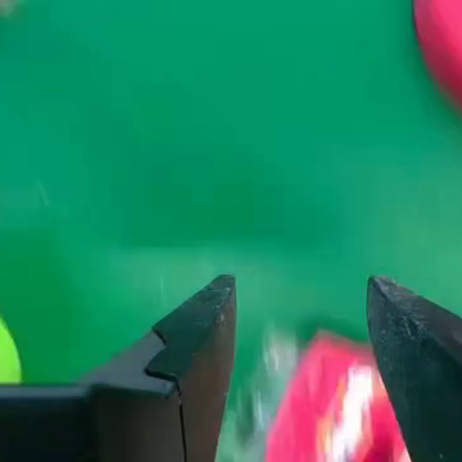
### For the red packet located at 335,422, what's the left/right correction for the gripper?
Right by 2.3 cm.

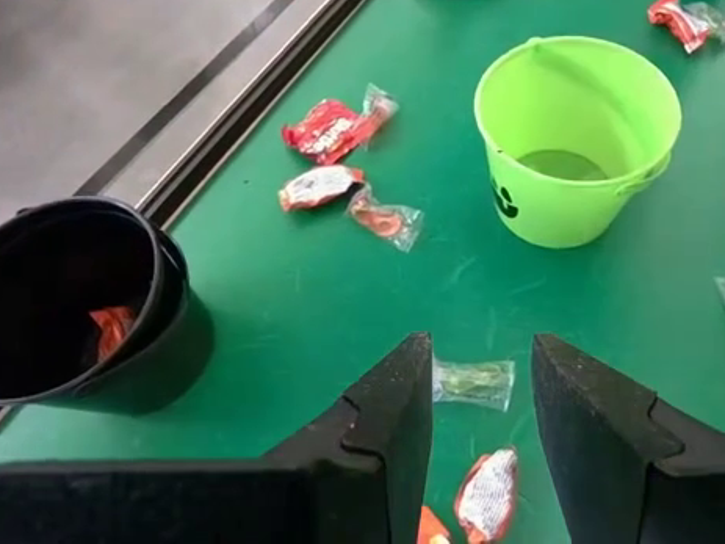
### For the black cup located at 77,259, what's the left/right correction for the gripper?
Left by 29.5 cm.

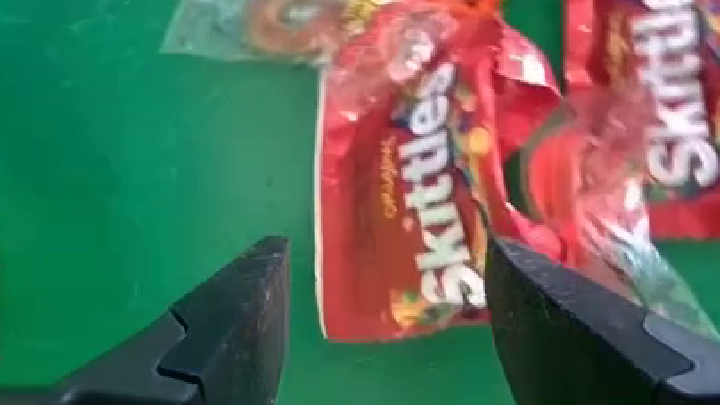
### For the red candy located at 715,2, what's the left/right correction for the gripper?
Right by 7.4 cm.

